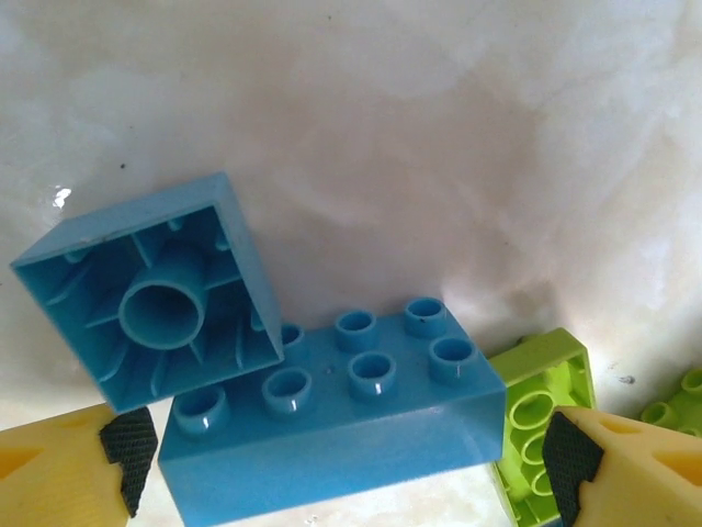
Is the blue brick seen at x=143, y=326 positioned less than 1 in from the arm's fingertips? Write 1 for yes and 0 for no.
0
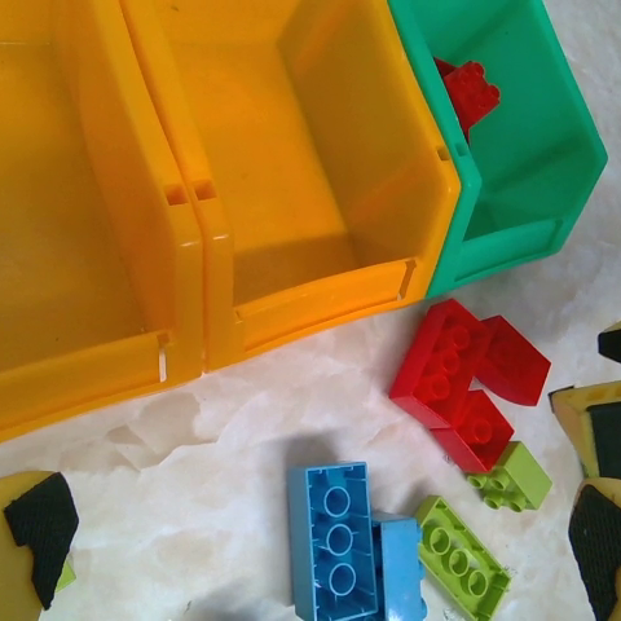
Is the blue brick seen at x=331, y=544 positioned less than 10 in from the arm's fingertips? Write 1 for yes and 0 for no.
1
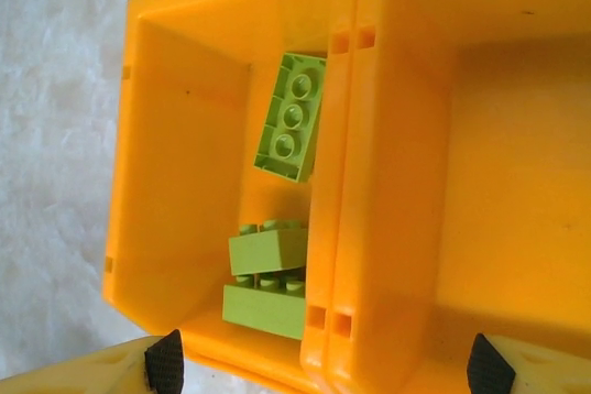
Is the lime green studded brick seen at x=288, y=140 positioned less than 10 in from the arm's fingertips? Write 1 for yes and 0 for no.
1
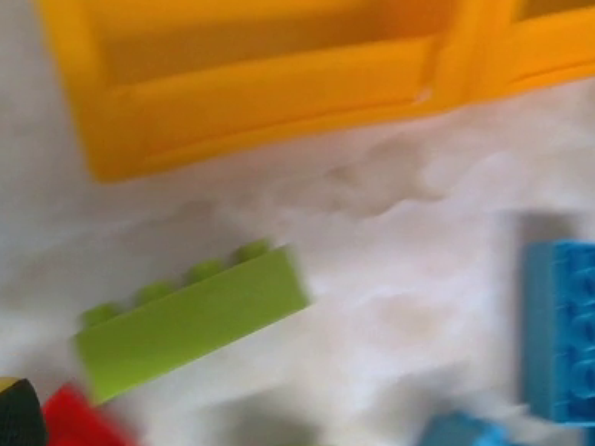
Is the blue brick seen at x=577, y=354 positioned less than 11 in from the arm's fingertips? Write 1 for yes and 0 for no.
1
